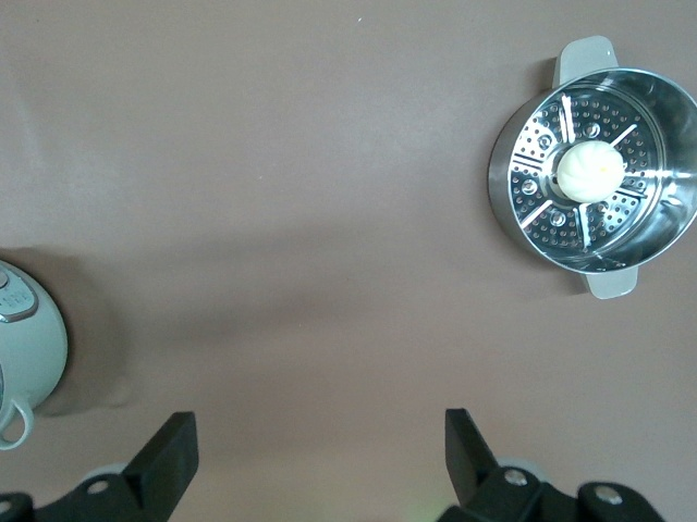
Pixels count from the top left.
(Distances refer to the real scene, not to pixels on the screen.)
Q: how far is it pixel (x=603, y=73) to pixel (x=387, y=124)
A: 25.5 centimetres.
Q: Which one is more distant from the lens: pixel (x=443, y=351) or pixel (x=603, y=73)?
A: Pixel (x=443, y=351).
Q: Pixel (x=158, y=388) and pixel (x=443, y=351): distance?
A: 43.2 centimetres.
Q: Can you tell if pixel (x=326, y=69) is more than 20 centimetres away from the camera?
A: Yes.
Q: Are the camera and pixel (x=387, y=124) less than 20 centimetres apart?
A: No.
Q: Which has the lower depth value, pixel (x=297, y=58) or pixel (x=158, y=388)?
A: Pixel (x=297, y=58).
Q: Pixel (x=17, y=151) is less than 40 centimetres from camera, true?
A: No.
